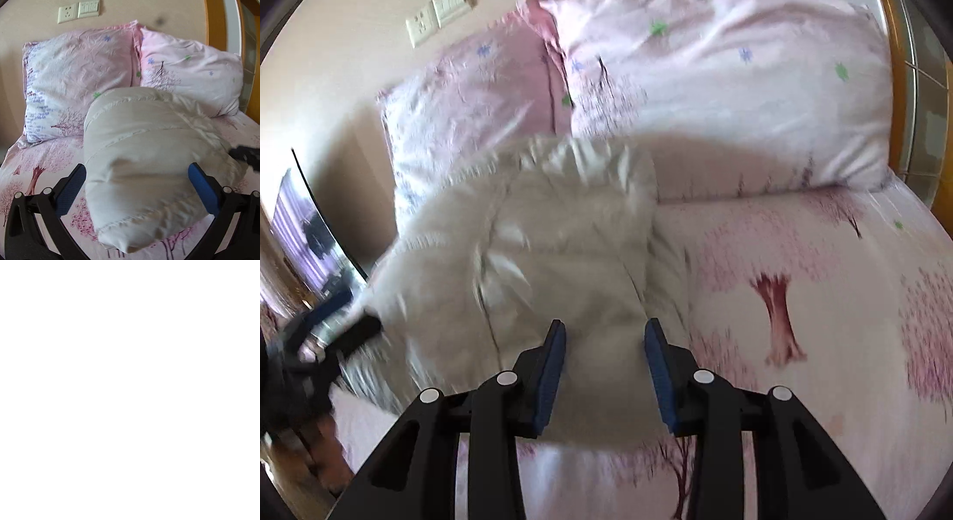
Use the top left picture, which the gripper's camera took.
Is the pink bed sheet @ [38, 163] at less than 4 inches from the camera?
No.
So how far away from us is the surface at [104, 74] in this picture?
Close to 13.5 inches.
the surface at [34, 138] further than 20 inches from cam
No.
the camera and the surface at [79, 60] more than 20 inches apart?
No.
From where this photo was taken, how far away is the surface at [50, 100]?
The surface at [50, 100] sits about 12.4 inches away.
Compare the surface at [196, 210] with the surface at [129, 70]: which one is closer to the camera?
The surface at [196, 210] sits closer.
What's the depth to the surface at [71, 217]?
Somewhere near 6.4 inches.
